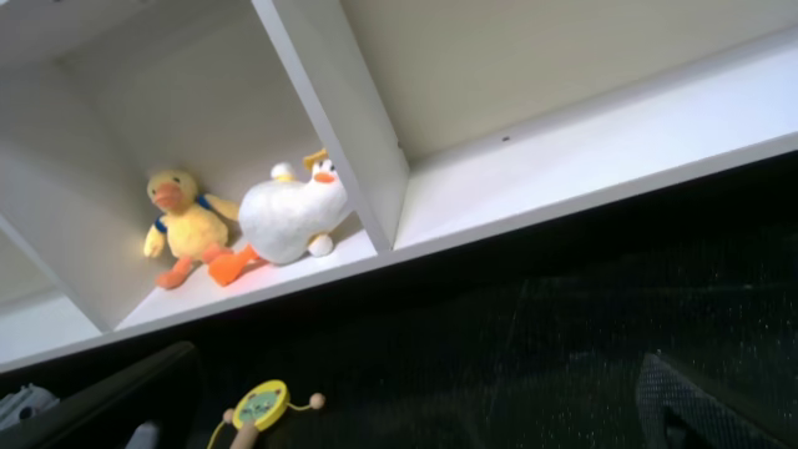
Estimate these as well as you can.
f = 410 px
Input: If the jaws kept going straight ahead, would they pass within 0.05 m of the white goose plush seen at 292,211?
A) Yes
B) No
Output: B
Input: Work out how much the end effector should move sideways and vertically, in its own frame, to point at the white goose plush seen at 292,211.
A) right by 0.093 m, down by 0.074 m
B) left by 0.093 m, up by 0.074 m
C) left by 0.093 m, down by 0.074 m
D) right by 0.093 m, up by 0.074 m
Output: C
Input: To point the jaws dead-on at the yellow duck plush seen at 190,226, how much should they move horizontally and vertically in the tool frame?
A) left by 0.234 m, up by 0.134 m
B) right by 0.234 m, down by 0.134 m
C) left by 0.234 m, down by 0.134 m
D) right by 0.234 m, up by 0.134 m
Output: C
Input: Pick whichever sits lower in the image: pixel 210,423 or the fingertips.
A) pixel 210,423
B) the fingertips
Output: A
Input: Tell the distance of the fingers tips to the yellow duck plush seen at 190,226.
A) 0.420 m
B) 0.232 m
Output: A
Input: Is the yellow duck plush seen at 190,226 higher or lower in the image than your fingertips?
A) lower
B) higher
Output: B
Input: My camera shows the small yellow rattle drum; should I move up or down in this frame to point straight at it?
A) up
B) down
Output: B
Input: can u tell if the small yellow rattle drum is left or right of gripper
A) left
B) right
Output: A
